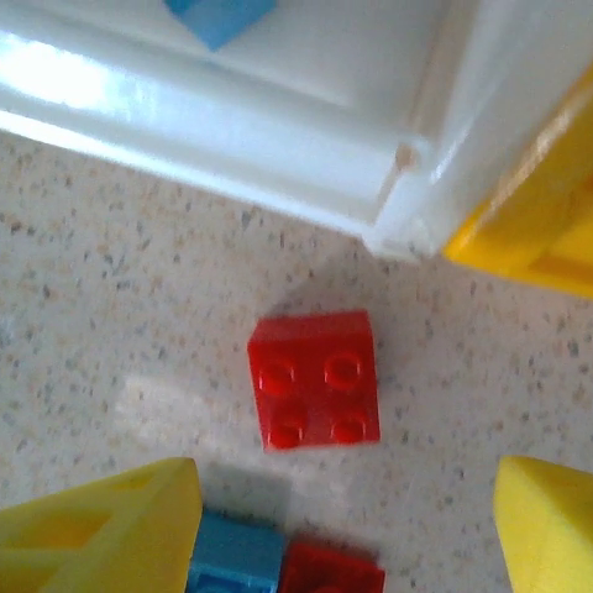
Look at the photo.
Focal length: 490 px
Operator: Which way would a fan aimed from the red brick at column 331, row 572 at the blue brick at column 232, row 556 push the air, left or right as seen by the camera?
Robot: Left
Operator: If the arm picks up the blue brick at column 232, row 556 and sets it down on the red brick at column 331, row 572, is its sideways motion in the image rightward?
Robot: Yes
